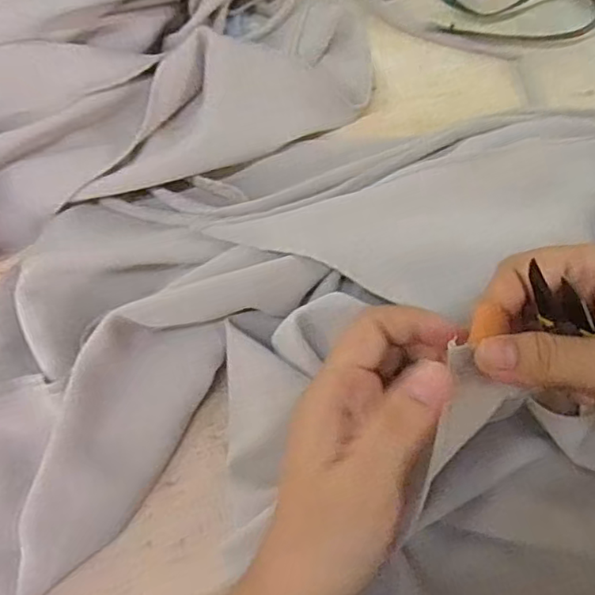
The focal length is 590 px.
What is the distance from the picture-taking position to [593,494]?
9.90 inches

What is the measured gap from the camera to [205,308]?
31.9cm

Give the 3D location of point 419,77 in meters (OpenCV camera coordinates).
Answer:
(0.089, -0.151, 0.405)

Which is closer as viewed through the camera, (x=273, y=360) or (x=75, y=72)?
(x=273, y=360)

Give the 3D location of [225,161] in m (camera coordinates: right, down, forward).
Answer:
(-0.040, -0.083, 0.384)

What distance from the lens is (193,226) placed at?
36.7 cm

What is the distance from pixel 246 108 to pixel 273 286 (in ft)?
0.424

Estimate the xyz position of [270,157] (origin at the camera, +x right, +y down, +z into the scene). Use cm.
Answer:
(-1.2, -8.7, 38.2)

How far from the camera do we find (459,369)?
0.691 feet

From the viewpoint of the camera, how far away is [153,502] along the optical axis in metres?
0.326

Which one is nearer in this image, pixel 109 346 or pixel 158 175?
pixel 109 346

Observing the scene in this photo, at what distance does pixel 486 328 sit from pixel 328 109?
8.83 inches

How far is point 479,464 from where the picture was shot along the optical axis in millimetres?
262

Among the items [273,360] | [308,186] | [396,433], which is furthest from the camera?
[308,186]

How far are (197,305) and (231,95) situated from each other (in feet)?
0.477

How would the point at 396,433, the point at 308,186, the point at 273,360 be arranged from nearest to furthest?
the point at 396,433
the point at 273,360
the point at 308,186

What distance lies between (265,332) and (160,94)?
0.556 feet

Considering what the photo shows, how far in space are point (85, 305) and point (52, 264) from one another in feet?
0.111

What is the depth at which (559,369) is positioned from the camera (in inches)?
7.66

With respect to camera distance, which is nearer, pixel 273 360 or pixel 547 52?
pixel 273 360

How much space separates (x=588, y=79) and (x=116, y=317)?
1.102 feet

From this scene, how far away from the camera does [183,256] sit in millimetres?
357

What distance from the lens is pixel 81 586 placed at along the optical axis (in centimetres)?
31.7
